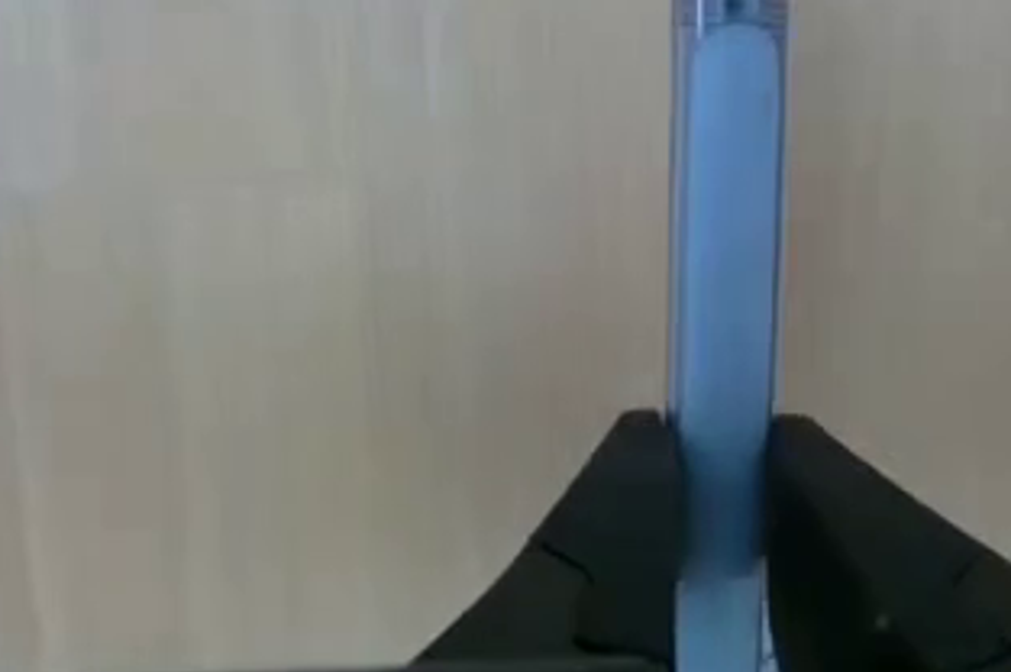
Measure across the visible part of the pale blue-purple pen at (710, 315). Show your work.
Physical size ≈ 1.0 cm
Edge pixels: (673, 315), (776, 315)
Apparent size = 776 - 673 = 103 px
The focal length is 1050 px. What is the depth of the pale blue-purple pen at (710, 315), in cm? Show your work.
Depth = focal length · physical size / apparent size = 1050 · 1.0 / 103 = 10.2 cm
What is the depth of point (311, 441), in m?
0.135
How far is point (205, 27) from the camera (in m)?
0.129
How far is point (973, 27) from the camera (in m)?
0.127
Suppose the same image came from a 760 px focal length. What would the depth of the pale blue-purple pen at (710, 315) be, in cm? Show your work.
Depth = focal length · physical size / apparent size = 760 · 1.0 / 103 = 7.4 cm
